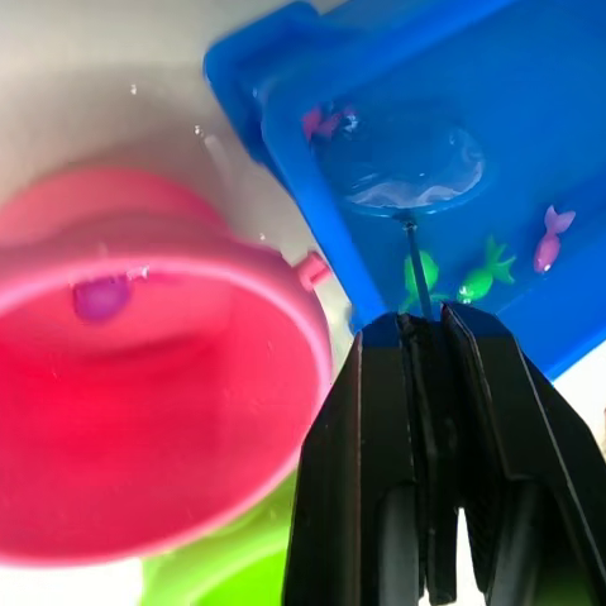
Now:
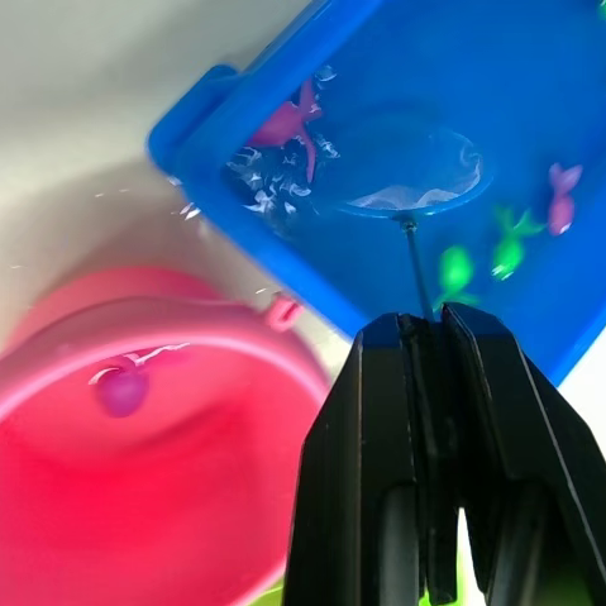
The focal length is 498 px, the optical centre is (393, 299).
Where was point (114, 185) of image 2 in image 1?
[154, 86]
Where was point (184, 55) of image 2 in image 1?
out of view
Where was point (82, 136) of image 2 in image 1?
[139, 26]
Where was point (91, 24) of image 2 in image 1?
out of view
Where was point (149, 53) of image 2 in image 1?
out of view
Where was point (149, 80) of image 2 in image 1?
out of view
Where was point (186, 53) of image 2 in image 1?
out of view
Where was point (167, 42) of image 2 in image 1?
out of view
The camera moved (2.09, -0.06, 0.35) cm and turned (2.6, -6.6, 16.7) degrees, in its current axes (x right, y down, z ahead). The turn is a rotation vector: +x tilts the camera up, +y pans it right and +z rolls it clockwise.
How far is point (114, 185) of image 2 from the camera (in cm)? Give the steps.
Match in image 1: (154, 86)
Lens distortion: small
Without the rotation = (154, 86) rotated by (-2.6, 6.6, -16.7) degrees = (180, 186)
Parallax in x = 180 - 114 = 66 px
Pixels from centre = 180 - 393 = -213 px
Depth = (focal length * move right - pixels from centre * move ahead) / parallax = (498 * 2.09 - (-213) * 0.35) / 66 = (1040.82 - (-74.55)) / 66 = 1115.37 / 66 = 16.9 cm
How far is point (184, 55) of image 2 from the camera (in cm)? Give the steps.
Match in image 1: out of view, so can't triangulate
Depth ~ 16.5 cm
